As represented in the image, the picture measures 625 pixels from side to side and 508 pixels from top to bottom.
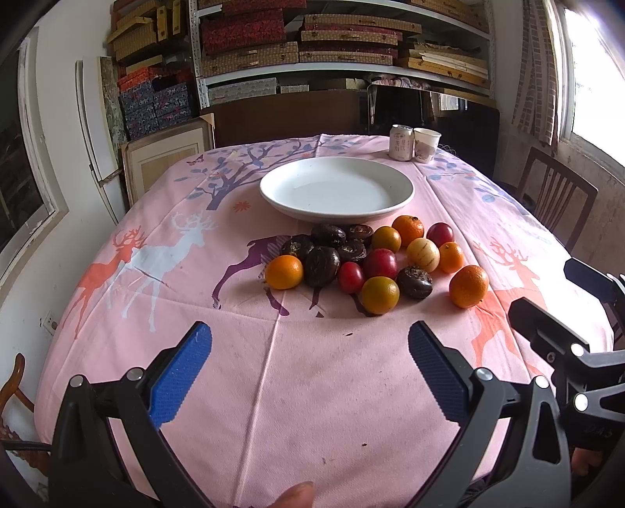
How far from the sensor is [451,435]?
119 millimetres

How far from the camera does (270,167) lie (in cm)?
54.3

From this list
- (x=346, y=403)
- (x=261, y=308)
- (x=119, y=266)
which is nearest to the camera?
(x=346, y=403)

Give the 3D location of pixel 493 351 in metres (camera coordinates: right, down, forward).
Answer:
(0.177, 0.091, 0.167)

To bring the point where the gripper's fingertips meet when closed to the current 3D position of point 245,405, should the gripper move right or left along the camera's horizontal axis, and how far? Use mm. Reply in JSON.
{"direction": "left", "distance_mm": 50}

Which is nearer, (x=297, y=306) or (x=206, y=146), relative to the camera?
(x=297, y=306)

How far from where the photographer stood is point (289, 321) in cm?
22.6

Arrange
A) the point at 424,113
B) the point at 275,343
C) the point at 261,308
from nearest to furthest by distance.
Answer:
the point at 275,343 < the point at 261,308 < the point at 424,113

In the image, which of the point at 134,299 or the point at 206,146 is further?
the point at 206,146

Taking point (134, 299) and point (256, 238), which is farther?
point (256, 238)

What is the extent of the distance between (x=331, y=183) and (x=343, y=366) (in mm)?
341

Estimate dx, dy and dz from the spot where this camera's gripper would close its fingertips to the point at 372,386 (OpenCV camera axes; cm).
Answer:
(5.0, 6.7, 3.5)

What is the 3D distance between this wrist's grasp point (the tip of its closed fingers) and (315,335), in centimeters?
8.8

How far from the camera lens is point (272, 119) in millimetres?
1151

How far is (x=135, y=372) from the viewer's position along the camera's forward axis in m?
0.06

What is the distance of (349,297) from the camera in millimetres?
245

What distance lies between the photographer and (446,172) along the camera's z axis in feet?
1.57

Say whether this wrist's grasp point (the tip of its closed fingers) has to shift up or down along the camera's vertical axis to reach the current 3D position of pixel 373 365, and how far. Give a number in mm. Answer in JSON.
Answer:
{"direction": "down", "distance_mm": 55}

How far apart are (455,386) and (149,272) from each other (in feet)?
1.15

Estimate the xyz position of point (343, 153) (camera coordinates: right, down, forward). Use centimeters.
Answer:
(9.1, -27.6, 59.5)

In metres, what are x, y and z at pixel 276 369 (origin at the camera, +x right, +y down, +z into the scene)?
(-0.028, 0.094, 0.185)

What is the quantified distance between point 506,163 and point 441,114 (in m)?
1.30

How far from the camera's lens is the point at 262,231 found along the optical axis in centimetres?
34.3

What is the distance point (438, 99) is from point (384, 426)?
304.4 cm

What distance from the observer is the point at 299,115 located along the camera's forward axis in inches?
45.24

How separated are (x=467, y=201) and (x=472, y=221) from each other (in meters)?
0.07

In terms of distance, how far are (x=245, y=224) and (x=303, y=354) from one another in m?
0.23
